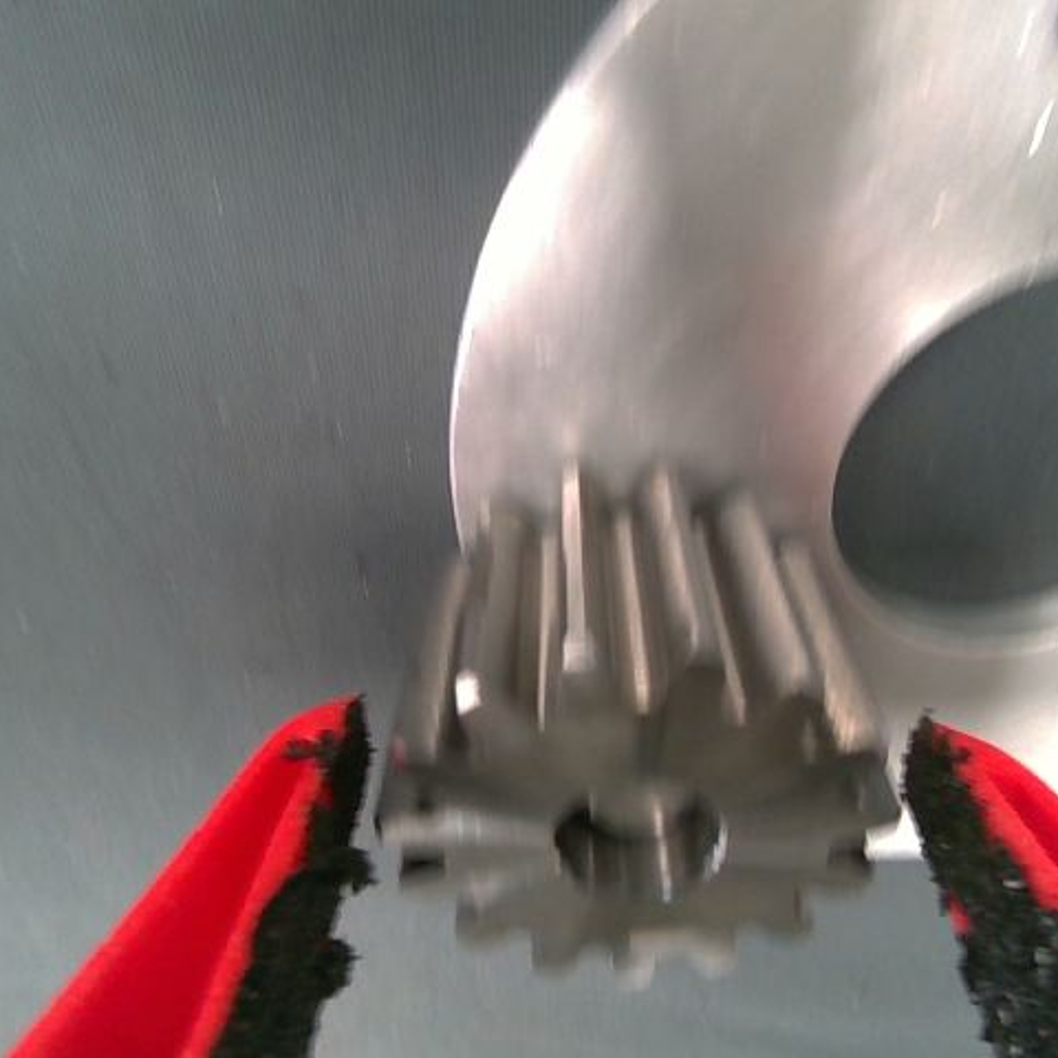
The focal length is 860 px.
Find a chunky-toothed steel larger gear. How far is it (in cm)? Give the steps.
Location: (640, 754)
Edges: (379, 824), (838, 636)
Size in the image = sqrt((838 - 379)**2 + (824 - 636)**2) = 496 px
Physical size ~ 4.7 cm
Depth = focal length * physical size / size in the image = 860 * 4.7 / 496 = 8.1 cm
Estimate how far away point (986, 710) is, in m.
0.121
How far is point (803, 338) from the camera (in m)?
0.092
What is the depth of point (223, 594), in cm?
11.5
